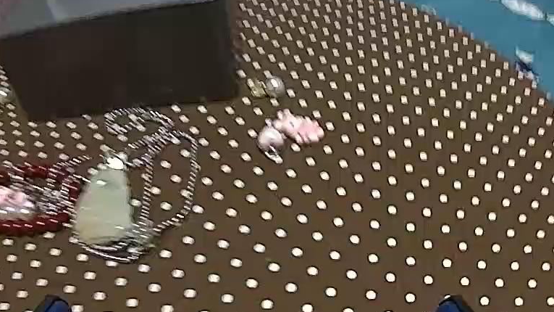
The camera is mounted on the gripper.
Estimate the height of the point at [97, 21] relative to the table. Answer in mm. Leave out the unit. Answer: 64
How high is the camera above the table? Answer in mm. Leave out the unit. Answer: 165
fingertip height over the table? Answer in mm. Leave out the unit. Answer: 44
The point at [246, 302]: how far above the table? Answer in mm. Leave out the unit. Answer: 0
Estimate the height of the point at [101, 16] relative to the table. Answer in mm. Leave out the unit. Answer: 66
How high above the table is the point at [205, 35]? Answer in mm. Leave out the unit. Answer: 46
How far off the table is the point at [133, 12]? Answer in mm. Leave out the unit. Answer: 66
